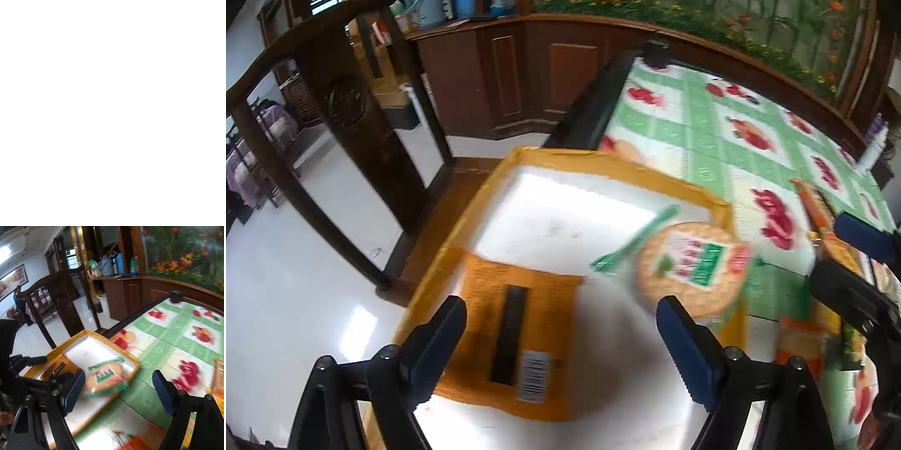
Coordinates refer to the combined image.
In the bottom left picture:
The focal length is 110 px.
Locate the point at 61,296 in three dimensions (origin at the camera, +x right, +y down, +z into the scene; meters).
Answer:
(-0.291, -0.241, 0.530)

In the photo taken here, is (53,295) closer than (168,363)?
No

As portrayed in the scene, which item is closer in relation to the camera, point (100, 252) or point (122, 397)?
point (122, 397)

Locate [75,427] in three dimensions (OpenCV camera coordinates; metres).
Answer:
(-0.073, 0.166, 0.139)

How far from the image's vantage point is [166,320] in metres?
0.34

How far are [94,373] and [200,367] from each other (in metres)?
0.25

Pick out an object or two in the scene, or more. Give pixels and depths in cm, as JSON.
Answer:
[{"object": "tray", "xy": [78, 337], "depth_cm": 28.7}, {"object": "green fruit-print tablecloth", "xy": [171, 336], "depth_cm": 27.9}]

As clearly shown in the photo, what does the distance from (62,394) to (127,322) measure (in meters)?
0.30

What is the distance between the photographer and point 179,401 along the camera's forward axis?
5.7cm

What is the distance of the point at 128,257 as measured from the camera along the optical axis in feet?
3.66

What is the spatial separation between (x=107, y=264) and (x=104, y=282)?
11.60 inches

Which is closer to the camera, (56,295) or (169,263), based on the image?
(56,295)

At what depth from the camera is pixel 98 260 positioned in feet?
5.22

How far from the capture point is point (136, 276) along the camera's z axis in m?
1.19

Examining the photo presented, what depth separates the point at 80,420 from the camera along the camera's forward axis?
5.89 inches

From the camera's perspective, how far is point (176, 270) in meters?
0.81

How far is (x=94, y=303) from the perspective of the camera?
205.0cm

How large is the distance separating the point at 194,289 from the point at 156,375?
1.14 m
